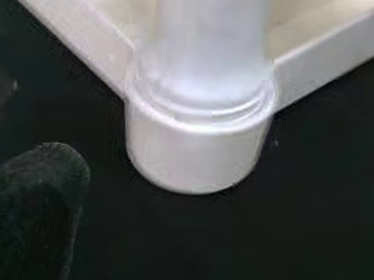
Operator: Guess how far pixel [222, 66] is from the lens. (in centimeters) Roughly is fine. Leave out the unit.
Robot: 16
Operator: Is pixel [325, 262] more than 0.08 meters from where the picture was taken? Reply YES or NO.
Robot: YES
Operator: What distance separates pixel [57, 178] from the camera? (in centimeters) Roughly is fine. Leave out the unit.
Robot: 9
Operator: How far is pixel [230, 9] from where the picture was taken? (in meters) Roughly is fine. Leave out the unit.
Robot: 0.15
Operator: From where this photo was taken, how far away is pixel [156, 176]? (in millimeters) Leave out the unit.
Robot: 190
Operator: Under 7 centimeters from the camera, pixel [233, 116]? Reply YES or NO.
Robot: NO
